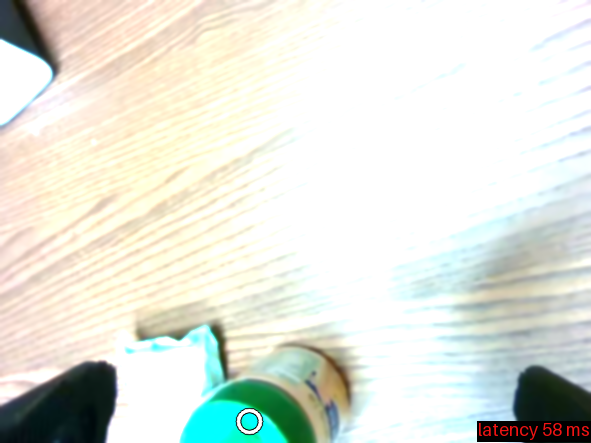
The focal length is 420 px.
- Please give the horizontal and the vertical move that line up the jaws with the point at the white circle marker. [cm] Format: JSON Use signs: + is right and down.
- {"right_cm": -3.1, "down_cm": 8.7}
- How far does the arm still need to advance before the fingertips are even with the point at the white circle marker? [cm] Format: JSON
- {"result_cm": 6.6}
